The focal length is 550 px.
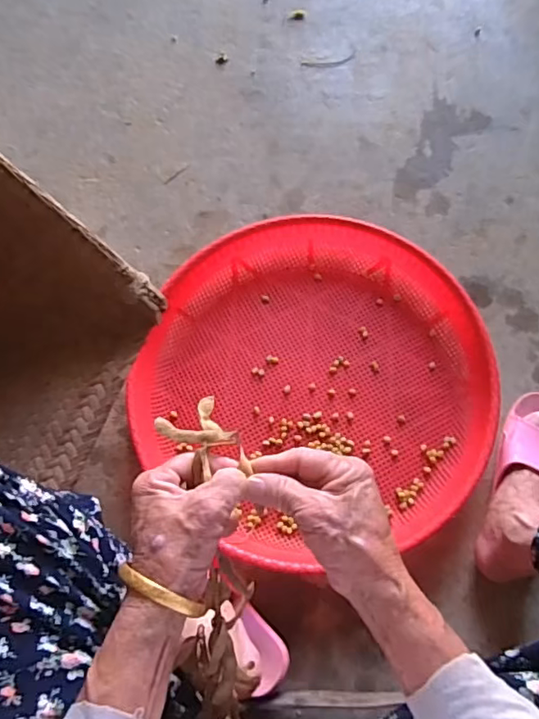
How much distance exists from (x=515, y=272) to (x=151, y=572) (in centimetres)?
67.3

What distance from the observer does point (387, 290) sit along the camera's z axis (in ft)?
2.559

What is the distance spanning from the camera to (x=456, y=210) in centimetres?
82.1

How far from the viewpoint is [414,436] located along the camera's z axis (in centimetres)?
71.3

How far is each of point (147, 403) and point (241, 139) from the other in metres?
0.450

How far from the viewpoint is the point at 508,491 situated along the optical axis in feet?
2.072

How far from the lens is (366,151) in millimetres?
860

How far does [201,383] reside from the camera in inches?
29.48

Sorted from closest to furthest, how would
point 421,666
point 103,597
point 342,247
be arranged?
1. point 421,666
2. point 103,597
3. point 342,247

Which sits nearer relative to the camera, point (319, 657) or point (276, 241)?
point (319, 657)

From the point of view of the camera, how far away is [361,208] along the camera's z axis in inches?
32.58

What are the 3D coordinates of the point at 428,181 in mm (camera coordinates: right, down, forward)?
(244, -273, 839)

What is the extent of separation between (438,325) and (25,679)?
2.034ft

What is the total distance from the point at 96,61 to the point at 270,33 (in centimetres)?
30.4

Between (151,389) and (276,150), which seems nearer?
(151,389)

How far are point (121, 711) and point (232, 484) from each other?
0.136 m

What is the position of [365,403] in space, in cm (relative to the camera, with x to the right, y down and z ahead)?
(12.7, 5.8, 72.4)

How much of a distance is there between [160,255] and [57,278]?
23.9 centimetres

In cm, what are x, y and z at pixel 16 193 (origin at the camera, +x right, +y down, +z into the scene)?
(-24.2, -15.9, 52.3)

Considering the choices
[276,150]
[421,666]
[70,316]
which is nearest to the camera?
[421,666]

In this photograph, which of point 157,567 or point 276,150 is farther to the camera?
point 276,150

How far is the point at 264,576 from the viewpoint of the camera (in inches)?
26.46

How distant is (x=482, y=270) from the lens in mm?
789
